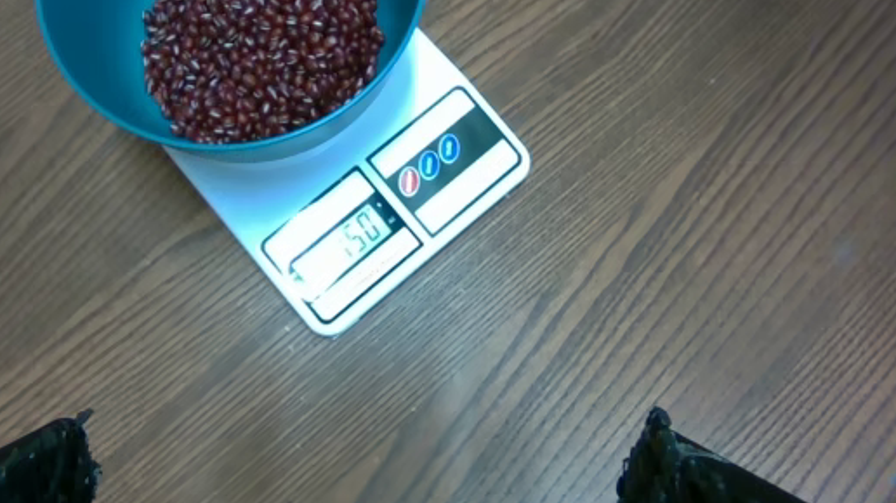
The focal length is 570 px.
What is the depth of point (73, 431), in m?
0.09
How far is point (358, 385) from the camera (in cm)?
30.0
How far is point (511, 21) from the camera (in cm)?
34.0
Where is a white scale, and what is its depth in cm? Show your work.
Pixel: (341, 215)
Endpoints: (245, 249), (461, 72)
Apparent span = sqrt((461 - 245)^2 + (249 - 72)^2) = 279 px
Real span ≈ 15.3 cm
Depth = focal length * real span / apparent span = 570 * 15.3 / 279 = 31.3 cm
